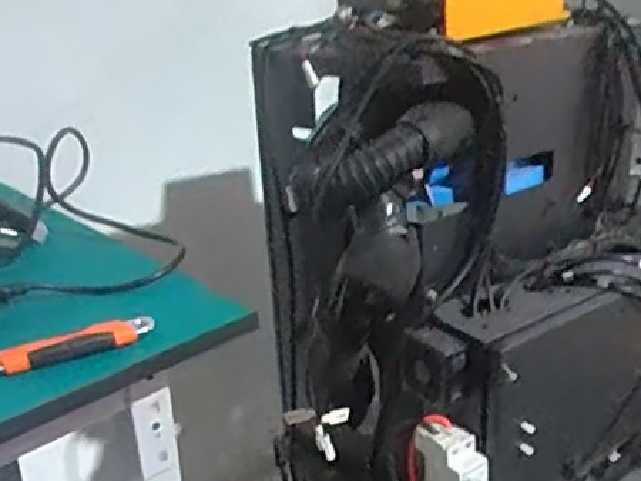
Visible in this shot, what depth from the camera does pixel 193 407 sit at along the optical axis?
1.49 meters

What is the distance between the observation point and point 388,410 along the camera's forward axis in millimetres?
835

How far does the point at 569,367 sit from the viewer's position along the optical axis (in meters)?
0.79

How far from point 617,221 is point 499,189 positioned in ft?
0.71

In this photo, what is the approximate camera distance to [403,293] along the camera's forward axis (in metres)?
0.77

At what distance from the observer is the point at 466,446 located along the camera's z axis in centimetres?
75.9

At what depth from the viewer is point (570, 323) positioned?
77.2 cm

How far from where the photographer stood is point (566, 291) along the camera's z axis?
81.8cm

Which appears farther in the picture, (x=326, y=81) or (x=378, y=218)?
(x=326, y=81)

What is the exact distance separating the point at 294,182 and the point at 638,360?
42.3 centimetres

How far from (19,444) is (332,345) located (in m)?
0.33

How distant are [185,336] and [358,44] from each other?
0.39 meters

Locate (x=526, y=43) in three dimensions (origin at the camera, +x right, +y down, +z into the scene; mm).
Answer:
(200, -192, 791)

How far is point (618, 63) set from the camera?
0.85 m

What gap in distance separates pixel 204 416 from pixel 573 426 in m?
0.85

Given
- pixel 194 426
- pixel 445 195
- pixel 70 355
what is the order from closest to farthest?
1. pixel 70 355
2. pixel 445 195
3. pixel 194 426

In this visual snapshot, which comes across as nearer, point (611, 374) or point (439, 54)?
point (439, 54)

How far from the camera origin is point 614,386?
0.85 metres

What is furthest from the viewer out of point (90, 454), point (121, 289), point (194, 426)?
point (194, 426)

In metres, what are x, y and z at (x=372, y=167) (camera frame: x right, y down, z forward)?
(0.046, -0.064, 0.710)

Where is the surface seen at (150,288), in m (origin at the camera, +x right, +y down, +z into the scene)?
(-0.150, 0.042, 0.706)

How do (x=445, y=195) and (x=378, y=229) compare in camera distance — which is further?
(x=445, y=195)
